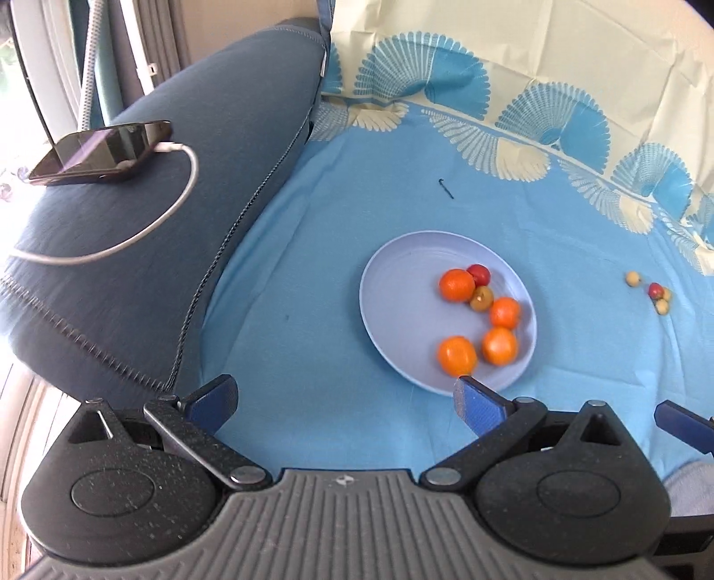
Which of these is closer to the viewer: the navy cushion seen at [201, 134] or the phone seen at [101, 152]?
phone
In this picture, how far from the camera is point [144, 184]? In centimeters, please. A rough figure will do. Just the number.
21
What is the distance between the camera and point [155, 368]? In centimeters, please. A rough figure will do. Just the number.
22
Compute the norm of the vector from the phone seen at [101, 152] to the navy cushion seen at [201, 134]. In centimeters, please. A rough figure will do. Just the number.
10
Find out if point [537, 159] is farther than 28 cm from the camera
yes
